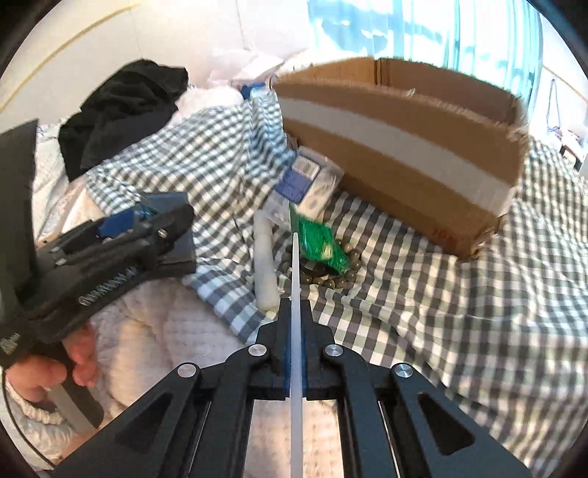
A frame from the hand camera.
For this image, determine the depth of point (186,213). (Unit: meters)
0.156 m.
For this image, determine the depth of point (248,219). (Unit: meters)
0.292 m.
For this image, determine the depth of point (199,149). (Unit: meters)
0.306 m.
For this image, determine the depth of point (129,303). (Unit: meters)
0.183 m.
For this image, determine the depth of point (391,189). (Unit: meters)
0.205 m.
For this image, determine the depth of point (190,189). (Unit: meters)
0.277 m.
